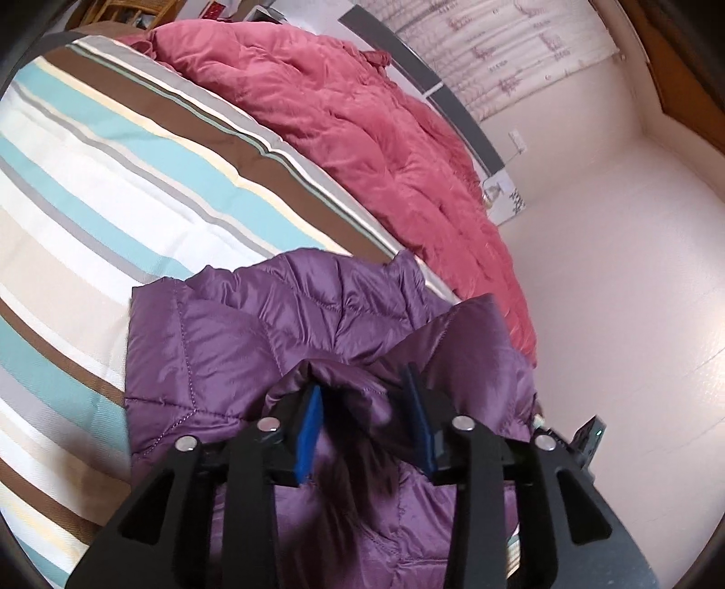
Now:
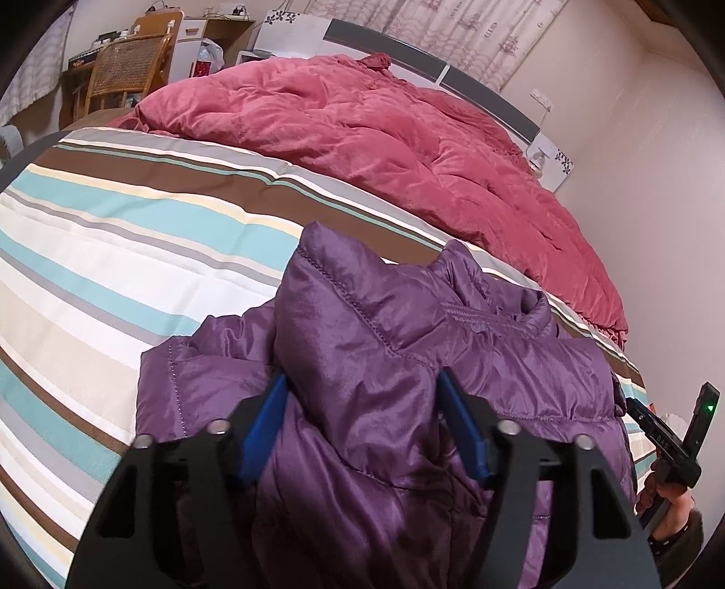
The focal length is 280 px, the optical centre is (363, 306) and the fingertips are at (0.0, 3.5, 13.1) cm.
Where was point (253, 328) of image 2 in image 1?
[248, 286]
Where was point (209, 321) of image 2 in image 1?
[208, 270]
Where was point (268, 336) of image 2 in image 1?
[259, 295]
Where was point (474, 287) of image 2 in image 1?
[416, 294]
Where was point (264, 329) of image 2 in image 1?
[256, 288]
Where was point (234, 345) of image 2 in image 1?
[230, 296]
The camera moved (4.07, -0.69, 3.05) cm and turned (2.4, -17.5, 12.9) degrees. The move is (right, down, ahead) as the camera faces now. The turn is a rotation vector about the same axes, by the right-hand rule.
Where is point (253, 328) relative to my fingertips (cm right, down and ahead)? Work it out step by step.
Same point in image 1: (248, 286)
Lens distortion: small
Without the rotation = (248, 286) rotated by (-2.4, 17.5, -12.9) degrees = (339, 314)
Disparity in x = 339 − 253 = 86 px
Pixels from centre = 339 − 363 = -24 px
Depth = (focal length × move right − pixels from centre × move ahead) / disparity = (280 × 4.07 − (-24) × 3.05) / 86 = (1139.6 − (-73.2)) / 86 = 1212.8 / 86 = 14.1 cm
Right of the camera ≈ -5.9 cm
Down from the camera ≈ 1.2 cm
From the fingertips = (right, down, depth) − fingertips = (-5.9, 1.2, 14.1) − (0.0, 3.5, 13.1) = (-5.9, -2.3, 1.0) cm
Would closing now pinch that exact spot? no
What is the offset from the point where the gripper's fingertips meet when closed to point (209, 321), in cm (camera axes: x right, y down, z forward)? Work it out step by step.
Same point in image 1: (208, 270)
Lens distortion: large, but it mostly cancels out here
Without the rotation = (208, 270) rotated by (-2.4, 17.5, -12.9) degrees = (304, 308)
Disparity in x = 304 − 209 = 95 px
Pixels from centre = 304 − 363 = -59 px
Depth = (focal length × move right − pixels from centre × move ahead) / disparity = (280 × 4.07 − (-59) × 3.05) / 95 = (1139.6 − (-179.95)) / 95 = 1319.55 / 95 = 13.9 cm
Right of the camera ≈ -8.6 cm
Down from the camera ≈ 0.8 cm
From the fingertips = (right, down, depth) − fingertips = (-8.6, 0.8, 13.9) − (0.0, 3.5, 13.1) = (-8.6, -2.7, 0.8) cm
Would closing now pinch that exact spot? no
